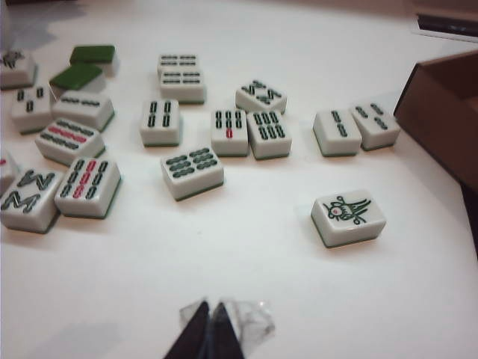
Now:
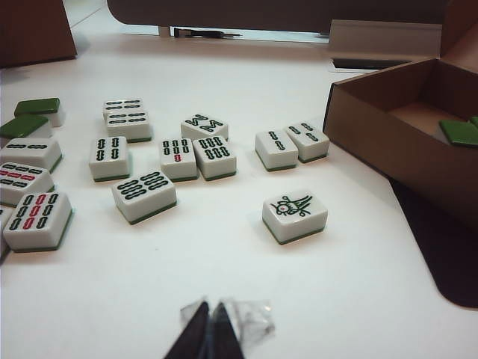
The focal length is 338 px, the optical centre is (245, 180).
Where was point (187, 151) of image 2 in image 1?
[239, 126]
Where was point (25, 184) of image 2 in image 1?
[77, 146]
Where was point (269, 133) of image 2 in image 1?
[332, 113]
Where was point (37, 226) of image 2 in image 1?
[86, 197]
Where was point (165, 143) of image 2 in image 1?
[218, 114]
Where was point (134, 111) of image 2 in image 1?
[189, 70]
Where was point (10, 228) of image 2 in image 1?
[61, 194]
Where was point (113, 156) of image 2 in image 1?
[164, 124]
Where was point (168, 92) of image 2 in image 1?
[226, 45]
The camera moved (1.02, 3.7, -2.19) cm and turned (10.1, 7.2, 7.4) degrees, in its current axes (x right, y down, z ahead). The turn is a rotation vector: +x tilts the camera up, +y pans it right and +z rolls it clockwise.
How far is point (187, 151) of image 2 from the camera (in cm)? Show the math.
In image 1: (239, 126)
Lens distortion: small
With the camera's turn undone = (239, 126) rotated by (-10.1, -7.2, -7.4) degrees = (193, 190)
Disparity in y = 190 - 151 = 39 px
Pixels from centre = 190 - 180 = 10 px
Depth = (focal length * move down - pixels from centre * move ahead) / disparity = (338 * 3.7 - 10 * (-2.19)) / 39 = (1250.6 - (-21.9)) / 39 = 1272.5 / 39 = 32.6 cm
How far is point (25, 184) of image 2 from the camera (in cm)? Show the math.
In image 1: (77, 146)
Lens distortion: small
With the camera's turn undone = (77, 146) rotated by (-10.1, -7.2, -7.4) degrees = (20, 232)
Disparity in y = 232 - 184 = 48 px
Pixels from centre = 232 - 180 = 52 px
Depth = (focal length * move down - pixels from centre * move ahead) / disparity = (338 * 3.7 - 52 * (-2.19)) / 48 = (1250.6 - (-113.88)) / 48 = 1364.48 / 48 = 28.4 cm
